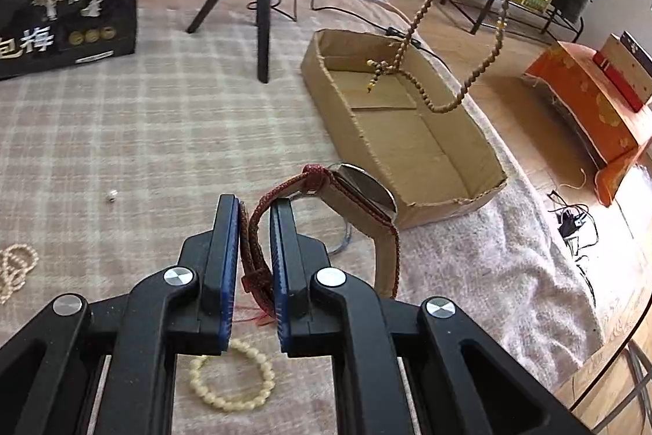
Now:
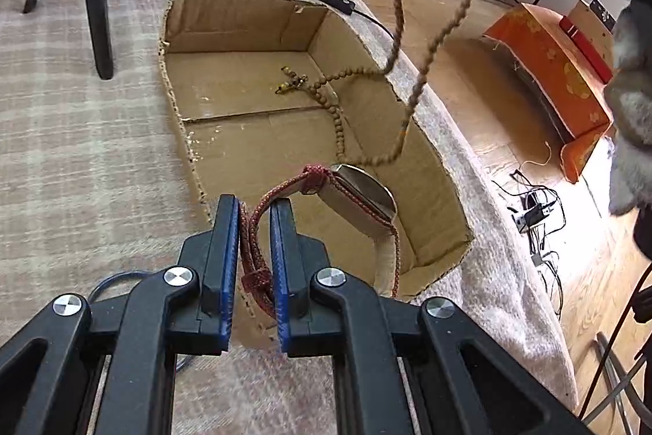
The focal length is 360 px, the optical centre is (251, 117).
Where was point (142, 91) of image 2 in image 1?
[293, 91]
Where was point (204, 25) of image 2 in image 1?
[332, 51]
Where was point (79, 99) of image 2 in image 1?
[253, 92]
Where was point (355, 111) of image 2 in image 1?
[428, 111]
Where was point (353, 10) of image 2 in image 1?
[420, 47]
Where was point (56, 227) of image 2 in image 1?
[253, 165]
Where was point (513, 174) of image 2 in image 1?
[550, 194]
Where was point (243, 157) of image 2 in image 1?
[364, 132]
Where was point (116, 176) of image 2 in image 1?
[289, 138]
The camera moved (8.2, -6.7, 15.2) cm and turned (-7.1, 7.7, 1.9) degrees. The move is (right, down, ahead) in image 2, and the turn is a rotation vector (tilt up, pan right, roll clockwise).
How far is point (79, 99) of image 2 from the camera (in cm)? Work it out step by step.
In image 1: (253, 92)
Lens distortion: too large to triangulate
Estimated depth ≈ 26.7 cm
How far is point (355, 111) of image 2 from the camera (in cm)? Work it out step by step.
In image 1: (428, 111)
Lens distortion: too large to triangulate
Estimated depth ≈ 31.8 cm
